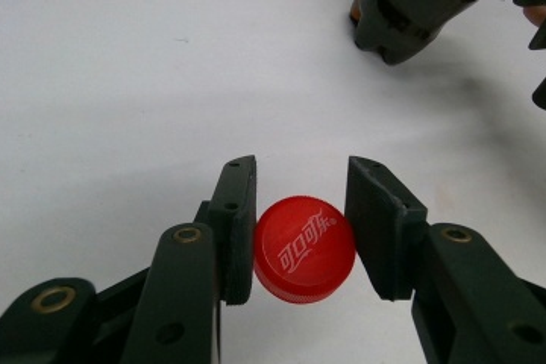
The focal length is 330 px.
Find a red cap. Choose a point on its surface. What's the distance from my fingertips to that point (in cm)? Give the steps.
Where the fingertips would meet: at (307, 204), depth ≈ 11.4 cm
Red cap: at (304, 247), depth ≈ 9.6 cm
Forward = object depth - fingertip depth = 9.6 - 11.4 = -1.8 cm
Right of the fingertips ≈ -0.2 cm
Down from the fingertips ≈ 1.2 cm
Distance = sqrt(forward^2 + right^2 + down^2) = sqrt((-1.8)^2 + (-0.2)^2 + 1.2^2) = 2.2 cm
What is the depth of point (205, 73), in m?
0.178
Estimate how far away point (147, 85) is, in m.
0.162
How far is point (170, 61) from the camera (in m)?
0.171
